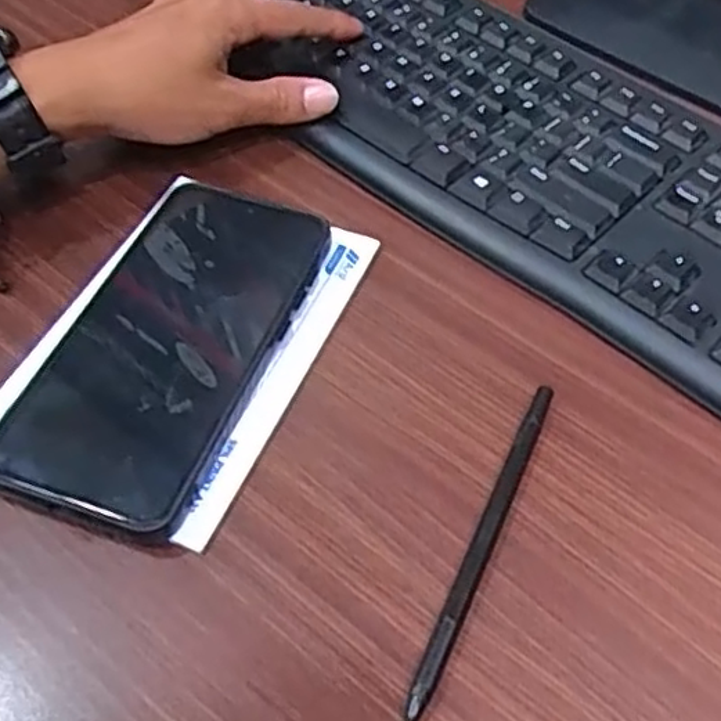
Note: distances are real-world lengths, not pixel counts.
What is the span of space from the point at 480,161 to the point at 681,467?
0.563 feet

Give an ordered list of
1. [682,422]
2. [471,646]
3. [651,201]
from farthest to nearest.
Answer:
[651,201] > [682,422] > [471,646]

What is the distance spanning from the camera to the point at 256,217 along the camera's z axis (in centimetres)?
39.7

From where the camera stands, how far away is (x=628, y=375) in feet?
1.186

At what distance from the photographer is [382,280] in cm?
39.5

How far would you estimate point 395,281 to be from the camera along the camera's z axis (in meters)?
0.394

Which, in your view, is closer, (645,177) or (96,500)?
(96,500)

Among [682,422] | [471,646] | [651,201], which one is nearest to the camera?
[471,646]

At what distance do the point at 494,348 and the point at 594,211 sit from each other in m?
0.085

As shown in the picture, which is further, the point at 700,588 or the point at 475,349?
the point at 475,349

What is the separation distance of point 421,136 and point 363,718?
265 mm

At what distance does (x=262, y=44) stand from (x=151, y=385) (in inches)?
7.94

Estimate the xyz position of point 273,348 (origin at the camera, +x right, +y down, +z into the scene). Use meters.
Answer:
(-0.036, -0.006, 0.358)

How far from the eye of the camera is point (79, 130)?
395 mm

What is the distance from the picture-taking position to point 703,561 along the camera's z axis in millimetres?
314

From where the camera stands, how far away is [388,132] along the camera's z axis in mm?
428

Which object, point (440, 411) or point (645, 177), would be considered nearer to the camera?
point (440, 411)

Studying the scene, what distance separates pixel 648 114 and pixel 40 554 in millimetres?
345

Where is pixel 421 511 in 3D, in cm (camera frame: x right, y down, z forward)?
(2.3, 5.6, 32.7)

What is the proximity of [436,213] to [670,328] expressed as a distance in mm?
120

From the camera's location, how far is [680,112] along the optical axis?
43.4 centimetres

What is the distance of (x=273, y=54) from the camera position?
448 millimetres

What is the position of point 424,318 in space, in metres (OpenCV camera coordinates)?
(0.028, -0.019, 0.381)
